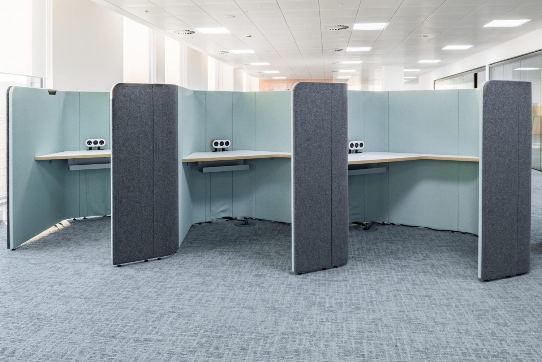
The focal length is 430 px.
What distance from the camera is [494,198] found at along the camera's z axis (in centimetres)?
273

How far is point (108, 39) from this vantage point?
691cm

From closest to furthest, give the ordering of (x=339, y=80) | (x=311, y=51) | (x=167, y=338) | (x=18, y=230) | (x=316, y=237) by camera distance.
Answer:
(x=167, y=338)
(x=316, y=237)
(x=18, y=230)
(x=311, y=51)
(x=339, y=80)

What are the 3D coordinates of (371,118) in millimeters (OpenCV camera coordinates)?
(985, -614, 4223)

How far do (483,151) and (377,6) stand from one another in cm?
425

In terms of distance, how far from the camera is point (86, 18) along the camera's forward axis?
6293 millimetres

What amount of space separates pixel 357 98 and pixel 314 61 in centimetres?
911

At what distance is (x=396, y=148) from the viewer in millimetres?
4207

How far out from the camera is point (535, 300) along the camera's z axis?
2.44 meters

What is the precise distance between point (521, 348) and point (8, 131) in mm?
3666

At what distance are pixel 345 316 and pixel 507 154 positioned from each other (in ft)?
4.91

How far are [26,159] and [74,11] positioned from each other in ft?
10.9

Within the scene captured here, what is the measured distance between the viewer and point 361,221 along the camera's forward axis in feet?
14.3

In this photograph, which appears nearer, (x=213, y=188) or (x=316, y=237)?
(x=316, y=237)

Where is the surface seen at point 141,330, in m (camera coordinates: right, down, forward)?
(-0.63, 0.73, 2.09)

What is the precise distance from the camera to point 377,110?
4.23 metres

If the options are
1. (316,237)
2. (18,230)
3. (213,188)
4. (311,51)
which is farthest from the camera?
(311,51)

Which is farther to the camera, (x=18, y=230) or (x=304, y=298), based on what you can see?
(x=18, y=230)

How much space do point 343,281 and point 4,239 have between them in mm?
3011

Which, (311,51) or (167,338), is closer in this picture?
(167,338)

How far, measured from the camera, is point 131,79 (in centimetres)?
788

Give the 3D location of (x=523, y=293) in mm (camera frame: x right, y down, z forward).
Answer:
(1495, 661, 2551)

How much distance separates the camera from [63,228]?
4.20 m
